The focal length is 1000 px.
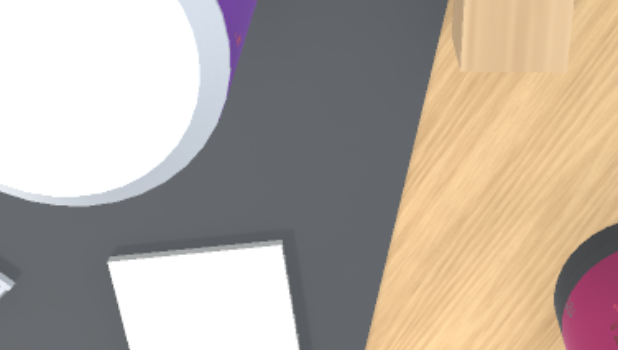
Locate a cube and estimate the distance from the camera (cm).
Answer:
(511, 5), 25.4 cm

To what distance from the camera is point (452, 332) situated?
1.111 ft

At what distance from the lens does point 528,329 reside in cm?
33.7

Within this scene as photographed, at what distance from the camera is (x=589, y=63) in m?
0.29

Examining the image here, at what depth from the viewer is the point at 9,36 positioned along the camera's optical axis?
0.15 metres

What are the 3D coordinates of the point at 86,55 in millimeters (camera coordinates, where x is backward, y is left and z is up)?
(-153, 33, 18)

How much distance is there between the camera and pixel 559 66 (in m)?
0.26

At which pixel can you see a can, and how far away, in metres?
(87, 0), 0.149 metres

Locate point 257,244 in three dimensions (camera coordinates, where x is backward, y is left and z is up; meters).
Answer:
(-0.323, 0.016, -0.022)

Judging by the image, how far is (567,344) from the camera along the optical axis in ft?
1.01

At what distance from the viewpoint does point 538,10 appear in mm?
254

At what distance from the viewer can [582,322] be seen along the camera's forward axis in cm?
29.6

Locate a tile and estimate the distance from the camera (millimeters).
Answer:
[209, 319], 335 millimeters
